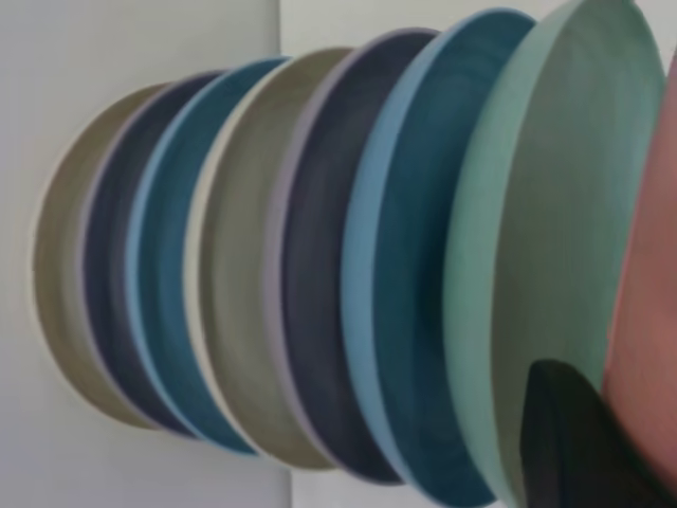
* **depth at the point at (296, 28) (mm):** 451
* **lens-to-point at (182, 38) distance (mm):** 401
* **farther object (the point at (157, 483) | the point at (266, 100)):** point at (157, 483)
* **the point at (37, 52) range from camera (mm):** 339
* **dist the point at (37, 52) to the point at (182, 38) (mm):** 91
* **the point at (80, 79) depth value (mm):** 356
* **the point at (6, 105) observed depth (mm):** 329
